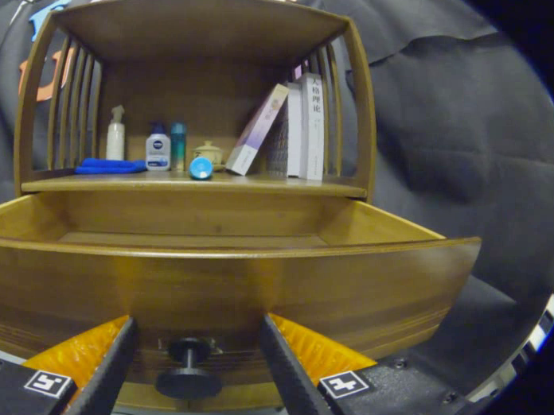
1. If I'm looking through this camera, how far away is the countertop at (276, 185)?
350 millimeters
2. what is distance of the teal bottle at (178, 145) to the camera
591 millimeters
3. I want to know how far the white spray bottle at (115, 134) is from the camera.
511 millimeters
4. What's the 3D distance the teal bottle at (178, 145) to the wooden cabinet drawer at (197, 279)?
553 millimeters
5. Along the viewing direction, how far away is the spot at (274, 308)?
146 millimeters
